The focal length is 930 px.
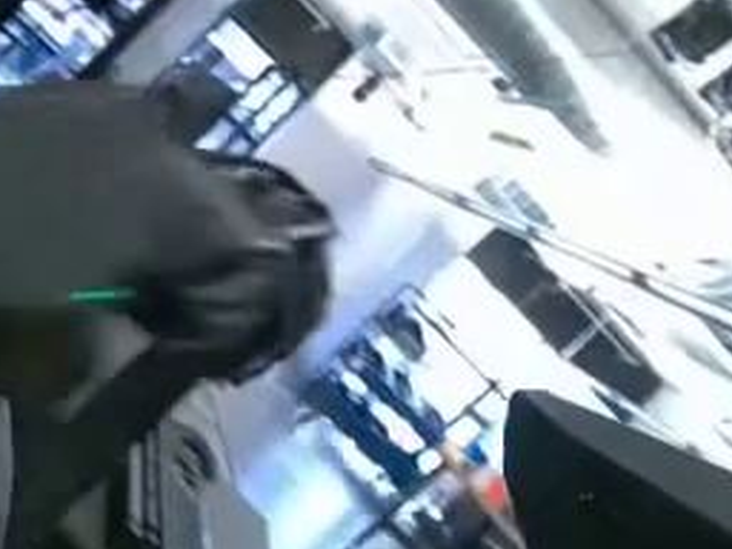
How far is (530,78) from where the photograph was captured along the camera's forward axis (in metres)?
4.615

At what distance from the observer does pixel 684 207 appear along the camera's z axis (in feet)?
14.994

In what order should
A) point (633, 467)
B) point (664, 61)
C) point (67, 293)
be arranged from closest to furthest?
point (633, 467), point (67, 293), point (664, 61)

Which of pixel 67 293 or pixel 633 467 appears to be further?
pixel 67 293

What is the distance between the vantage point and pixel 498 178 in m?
5.085

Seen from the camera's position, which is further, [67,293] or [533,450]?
[67,293]

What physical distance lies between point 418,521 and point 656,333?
156.1 cm

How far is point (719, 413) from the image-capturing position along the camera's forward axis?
5.166 meters

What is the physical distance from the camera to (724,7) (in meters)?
3.915

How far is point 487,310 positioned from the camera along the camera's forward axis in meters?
5.105

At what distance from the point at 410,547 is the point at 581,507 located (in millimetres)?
5243

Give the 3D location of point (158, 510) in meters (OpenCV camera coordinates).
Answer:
(-0.236, 0.269, 1.033)

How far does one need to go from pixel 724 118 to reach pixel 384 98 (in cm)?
157.7

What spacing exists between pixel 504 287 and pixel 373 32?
150.3 centimetres

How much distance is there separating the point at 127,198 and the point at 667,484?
158 mm

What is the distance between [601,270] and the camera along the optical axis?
16.605 ft

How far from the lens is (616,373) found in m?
5.157

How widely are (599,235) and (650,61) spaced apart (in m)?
0.963

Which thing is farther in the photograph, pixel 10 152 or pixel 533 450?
pixel 10 152

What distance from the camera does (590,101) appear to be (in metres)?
4.504

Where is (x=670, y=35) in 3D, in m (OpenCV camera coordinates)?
(1.170, -0.948, 3.978)

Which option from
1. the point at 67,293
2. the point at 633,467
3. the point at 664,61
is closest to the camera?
the point at 633,467

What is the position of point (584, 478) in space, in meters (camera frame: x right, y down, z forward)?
(0.020, 0.020, 0.095)
